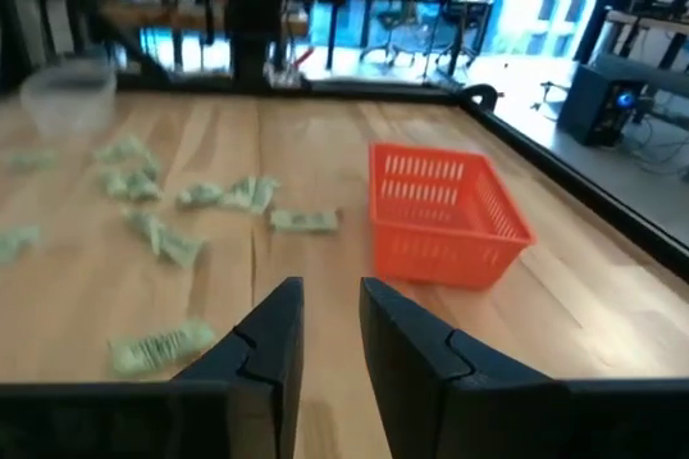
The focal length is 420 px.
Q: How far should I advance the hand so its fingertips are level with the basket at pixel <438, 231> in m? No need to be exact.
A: 0.16 m
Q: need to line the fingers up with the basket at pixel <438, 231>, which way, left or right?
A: Right
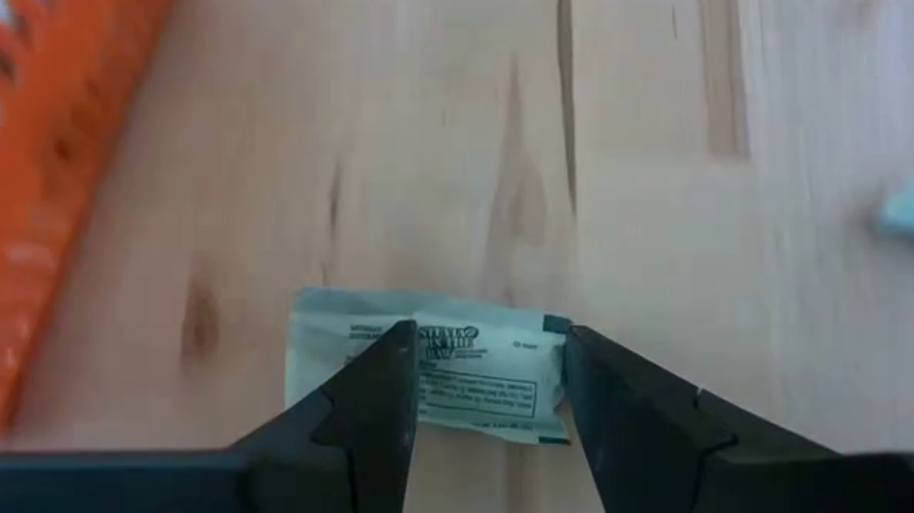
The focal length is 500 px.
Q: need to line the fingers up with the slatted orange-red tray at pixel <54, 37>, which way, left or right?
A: Left
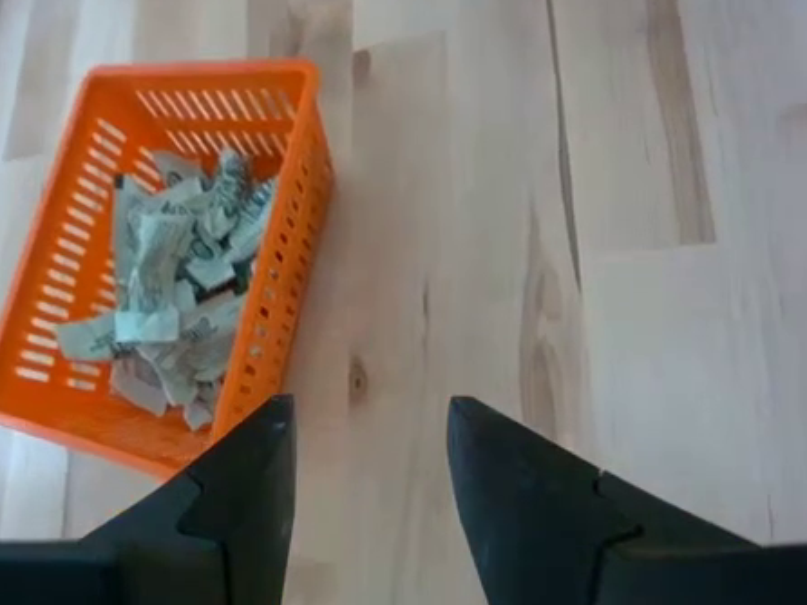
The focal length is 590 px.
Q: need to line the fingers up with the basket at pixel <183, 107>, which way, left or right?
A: Left
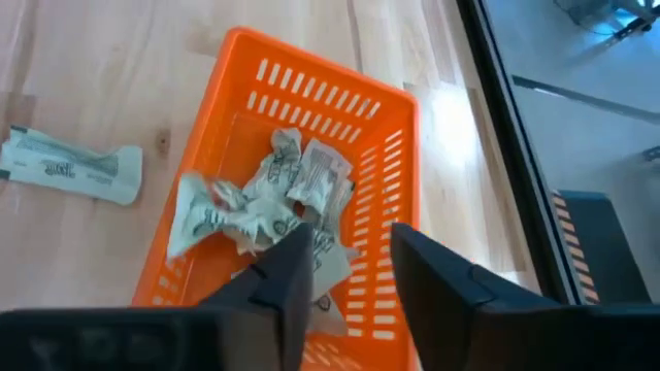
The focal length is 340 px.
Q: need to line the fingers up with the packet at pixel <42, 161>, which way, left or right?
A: Left
